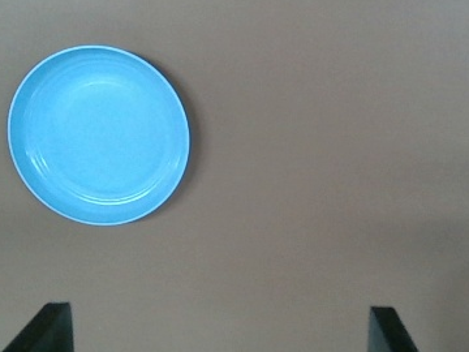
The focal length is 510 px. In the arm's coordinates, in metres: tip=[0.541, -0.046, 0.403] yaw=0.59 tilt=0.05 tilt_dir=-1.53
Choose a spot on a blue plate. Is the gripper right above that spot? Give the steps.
Blue plate: pixel (98, 136)
Where the gripper would land: (255, 130)
Gap right in the image ≈ -0.176 m
Gap up in the image ≈ -0.005 m
Image right, in the arm's axes = (cos(yaw), sin(yaw)) = (cos(0.59), sin(0.59)) = (0.831, 0.556)
Image up, in the arm's axes = (-sin(yaw), cos(yaw)) = (-0.556, 0.831)
Move = gap right · image right + gap up · image up = -0.176 · (0.831, 0.556) + (-0.005) · (-0.556, 0.831) = (-0.143, -0.102) m
Target = tip + move = (0.541, -0.046) + (-0.143, -0.102) = (0.398, -0.148) m
Distance to move = √((-0.143)² + (-0.102)²) = 0.176 m
Lined up (within 0.02 m)? 0.176 ≥ 0.02, so no
